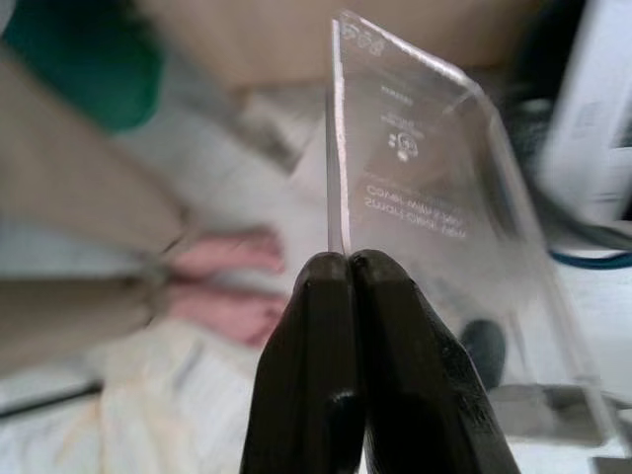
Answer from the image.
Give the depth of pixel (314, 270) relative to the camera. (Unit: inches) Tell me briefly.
The camera is 3.2 inches from pixel (314, 270).
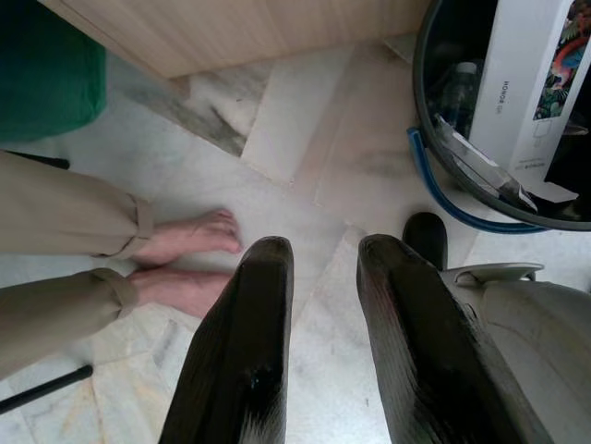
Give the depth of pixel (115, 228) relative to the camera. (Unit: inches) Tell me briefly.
The camera is 18.3 inches from pixel (115, 228).
